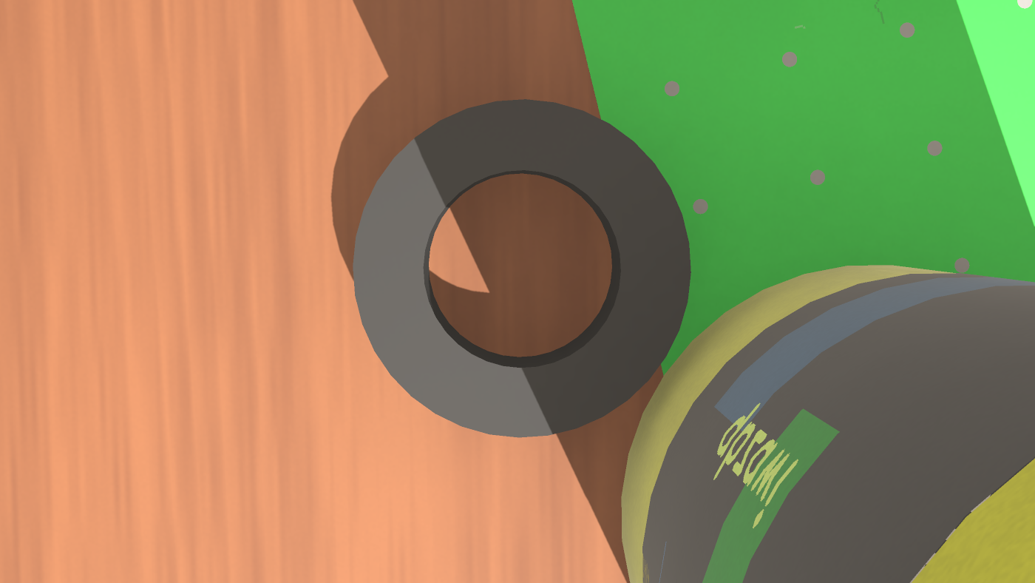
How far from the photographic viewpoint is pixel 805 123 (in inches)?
10.34

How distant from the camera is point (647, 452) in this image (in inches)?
9.61

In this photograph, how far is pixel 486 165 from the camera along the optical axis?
0.243 meters

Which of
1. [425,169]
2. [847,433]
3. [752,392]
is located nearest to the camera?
[847,433]

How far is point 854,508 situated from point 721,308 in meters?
0.134

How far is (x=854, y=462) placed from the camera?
14.0 centimetres

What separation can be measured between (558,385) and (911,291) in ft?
0.221

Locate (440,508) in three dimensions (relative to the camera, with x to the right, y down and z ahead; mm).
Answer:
(-14, 38, 266)

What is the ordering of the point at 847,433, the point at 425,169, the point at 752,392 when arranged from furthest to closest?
the point at 425,169 > the point at 752,392 > the point at 847,433

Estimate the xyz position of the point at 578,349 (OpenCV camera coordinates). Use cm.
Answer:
(1.0, 0.9, 24.5)

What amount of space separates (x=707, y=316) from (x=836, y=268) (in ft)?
0.079

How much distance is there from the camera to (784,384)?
186mm

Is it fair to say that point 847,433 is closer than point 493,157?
Yes

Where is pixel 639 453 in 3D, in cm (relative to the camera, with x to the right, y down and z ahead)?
(2.0, 2.7, 25.3)

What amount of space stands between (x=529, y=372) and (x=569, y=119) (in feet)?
0.136

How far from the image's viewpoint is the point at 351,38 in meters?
0.261

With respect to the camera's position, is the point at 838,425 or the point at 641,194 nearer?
the point at 838,425

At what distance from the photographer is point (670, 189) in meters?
0.244

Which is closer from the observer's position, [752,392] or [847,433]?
[847,433]

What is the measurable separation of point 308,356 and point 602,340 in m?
0.054

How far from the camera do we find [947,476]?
11.9 centimetres

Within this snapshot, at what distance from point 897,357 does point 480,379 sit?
0.097 m

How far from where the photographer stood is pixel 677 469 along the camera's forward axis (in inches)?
8.28
